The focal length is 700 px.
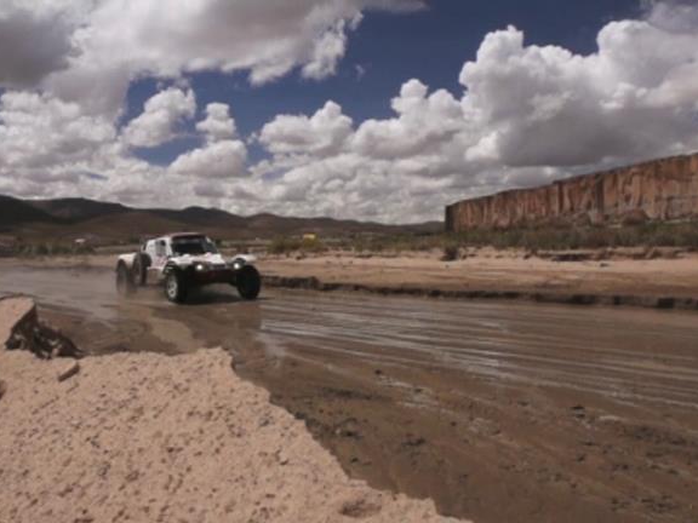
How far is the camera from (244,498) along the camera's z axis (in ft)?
10.8

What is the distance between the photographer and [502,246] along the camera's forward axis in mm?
34892

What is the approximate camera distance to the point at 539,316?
12719mm

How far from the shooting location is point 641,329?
10.9 m

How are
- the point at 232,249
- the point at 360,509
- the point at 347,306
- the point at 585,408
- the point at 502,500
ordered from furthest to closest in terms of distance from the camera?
the point at 232,249, the point at 347,306, the point at 585,408, the point at 502,500, the point at 360,509

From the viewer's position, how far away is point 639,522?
12.3 feet

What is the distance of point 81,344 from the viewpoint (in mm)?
9397

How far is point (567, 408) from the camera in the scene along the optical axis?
19.9ft

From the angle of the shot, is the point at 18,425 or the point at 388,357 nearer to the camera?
the point at 18,425

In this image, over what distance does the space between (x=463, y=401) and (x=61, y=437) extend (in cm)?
335

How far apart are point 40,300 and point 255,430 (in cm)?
1385

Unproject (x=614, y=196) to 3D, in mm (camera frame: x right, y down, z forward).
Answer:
(22830, -5567, 61186)

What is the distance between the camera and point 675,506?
3.98 metres

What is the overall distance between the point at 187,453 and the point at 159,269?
42.1 ft

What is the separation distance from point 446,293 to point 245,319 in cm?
578

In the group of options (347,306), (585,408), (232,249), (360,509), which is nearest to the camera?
(360,509)

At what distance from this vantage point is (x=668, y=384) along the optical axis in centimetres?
712

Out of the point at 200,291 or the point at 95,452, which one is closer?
the point at 95,452

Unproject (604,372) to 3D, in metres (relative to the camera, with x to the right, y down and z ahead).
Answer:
(2.77, 1.20, 7.72)

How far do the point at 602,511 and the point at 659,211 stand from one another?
184 ft

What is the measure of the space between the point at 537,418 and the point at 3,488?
3.92m

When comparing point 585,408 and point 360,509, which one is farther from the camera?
point 585,408

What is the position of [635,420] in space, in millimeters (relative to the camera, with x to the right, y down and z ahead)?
(2299, 1280, 5724)
